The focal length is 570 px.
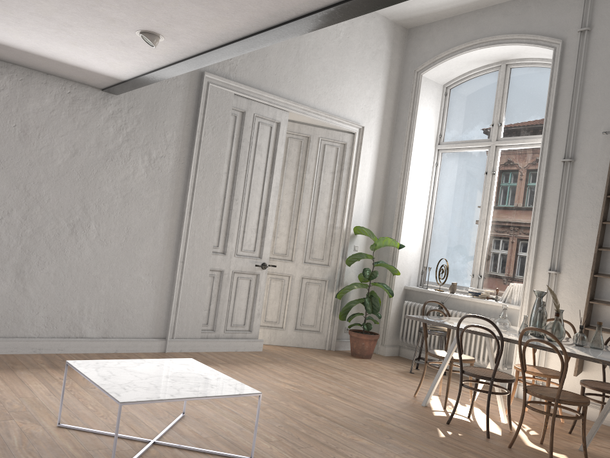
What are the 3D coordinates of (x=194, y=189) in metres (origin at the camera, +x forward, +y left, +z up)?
(5.96, 1.16, 0.41)

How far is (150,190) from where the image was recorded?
5665 mm

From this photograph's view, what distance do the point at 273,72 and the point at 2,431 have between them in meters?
4.64

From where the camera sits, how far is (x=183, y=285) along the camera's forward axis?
5.95 m

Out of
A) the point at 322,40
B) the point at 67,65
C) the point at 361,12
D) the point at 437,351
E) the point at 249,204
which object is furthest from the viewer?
the point at 322,40

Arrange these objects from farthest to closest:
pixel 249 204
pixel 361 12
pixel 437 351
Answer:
pixel 249 204 → pixel 437 351 → pixel 361 12

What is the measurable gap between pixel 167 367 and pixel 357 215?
4372 mm

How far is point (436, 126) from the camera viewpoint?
25.8 ft

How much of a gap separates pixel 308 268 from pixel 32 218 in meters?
3.37

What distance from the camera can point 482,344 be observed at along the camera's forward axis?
652 cm

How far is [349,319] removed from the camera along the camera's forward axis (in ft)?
23.5

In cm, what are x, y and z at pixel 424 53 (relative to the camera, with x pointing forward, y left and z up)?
(762, -158, 233)

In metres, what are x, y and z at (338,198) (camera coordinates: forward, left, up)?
(7.36, -0.43, 0.40)

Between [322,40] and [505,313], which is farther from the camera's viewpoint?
[322,40]

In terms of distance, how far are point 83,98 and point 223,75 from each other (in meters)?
1.54

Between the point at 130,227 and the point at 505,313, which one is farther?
the point at 130,227

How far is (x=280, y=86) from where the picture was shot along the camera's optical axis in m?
6.60

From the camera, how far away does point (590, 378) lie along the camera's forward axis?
549 centimetres

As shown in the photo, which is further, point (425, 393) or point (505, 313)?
point (425, 393)

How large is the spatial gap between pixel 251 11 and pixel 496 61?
5094 mm

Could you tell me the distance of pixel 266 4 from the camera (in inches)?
116

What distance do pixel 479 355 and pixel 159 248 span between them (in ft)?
12.5

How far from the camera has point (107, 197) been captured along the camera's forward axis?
5.40 meters
